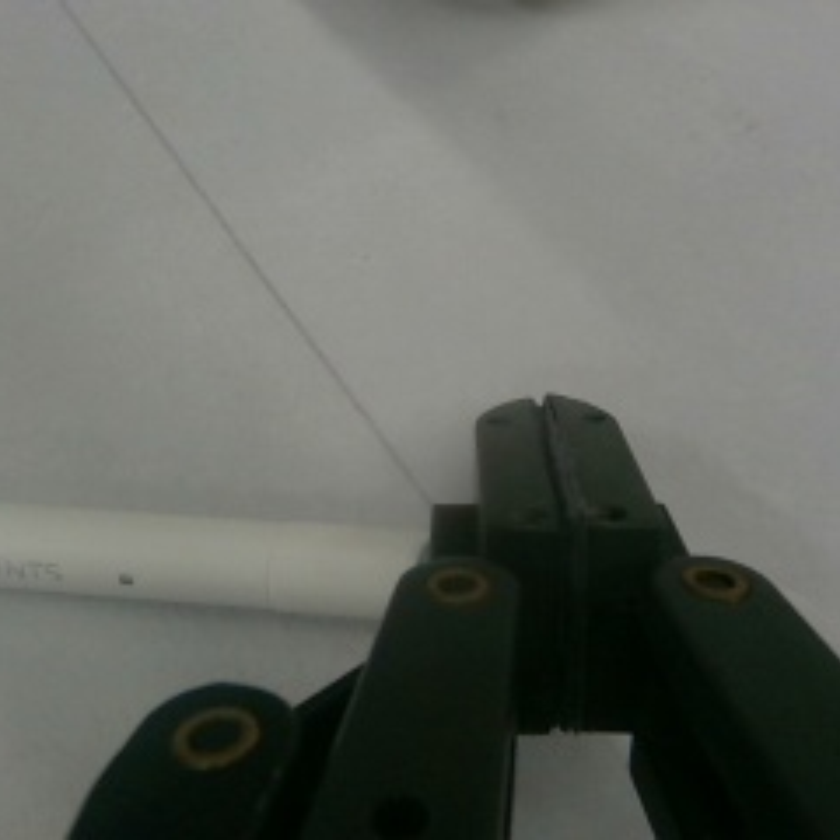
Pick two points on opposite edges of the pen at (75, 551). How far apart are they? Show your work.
Actual size ≈ 1.2 cm
Opposite edges: (73, 591), (79, 507)
Apparent size = √((79 − 73)² + (591 − 507)²) = 84 px
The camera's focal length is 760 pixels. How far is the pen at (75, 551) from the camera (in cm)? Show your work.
Depth = focal length × actual size / apparent size = 760 × 1.2 / 84 = 10.9 cm
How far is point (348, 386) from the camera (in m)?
0.13
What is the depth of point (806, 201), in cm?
13.2
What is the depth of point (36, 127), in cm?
15.0
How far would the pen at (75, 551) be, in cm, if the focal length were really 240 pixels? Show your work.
Depth = focal length × actual size / apparent size = 240 × 1.2 / 84 = 3.4 cm
